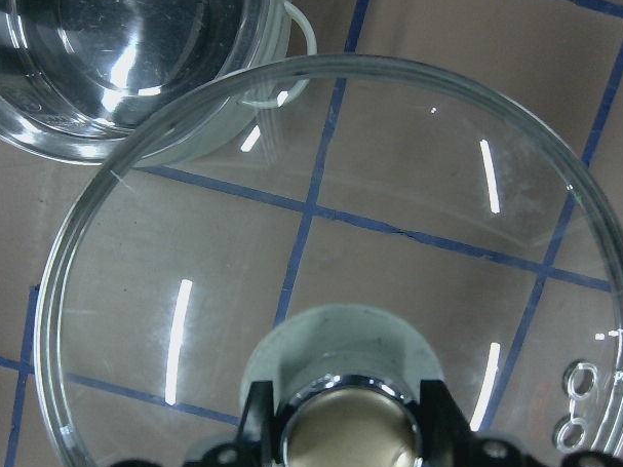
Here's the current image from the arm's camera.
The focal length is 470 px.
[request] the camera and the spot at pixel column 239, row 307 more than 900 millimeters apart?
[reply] no
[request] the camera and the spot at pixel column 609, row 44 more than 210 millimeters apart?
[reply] yes
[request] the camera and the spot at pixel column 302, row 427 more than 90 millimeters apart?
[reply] yes
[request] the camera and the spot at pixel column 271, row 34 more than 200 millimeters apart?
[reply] yes
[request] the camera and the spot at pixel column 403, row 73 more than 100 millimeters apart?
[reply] yes
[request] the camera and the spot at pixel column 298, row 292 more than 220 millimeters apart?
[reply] yes
